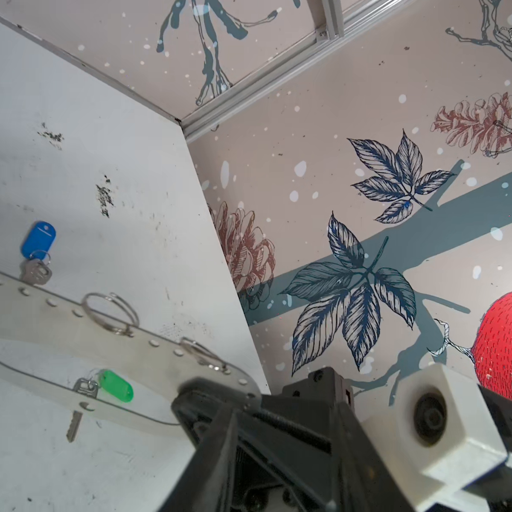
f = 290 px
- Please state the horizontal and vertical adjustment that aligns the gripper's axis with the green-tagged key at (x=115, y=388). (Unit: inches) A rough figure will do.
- left by 8 in, down by 8 in
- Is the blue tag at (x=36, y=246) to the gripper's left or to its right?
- left
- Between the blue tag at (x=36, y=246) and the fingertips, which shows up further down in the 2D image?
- the fingertips
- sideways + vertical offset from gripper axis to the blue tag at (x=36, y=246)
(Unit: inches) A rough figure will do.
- left by 10 in, down by 2 in
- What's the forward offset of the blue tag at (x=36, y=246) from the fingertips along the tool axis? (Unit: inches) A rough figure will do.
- 9 in
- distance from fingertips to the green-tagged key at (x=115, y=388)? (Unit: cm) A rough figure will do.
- 32 cm
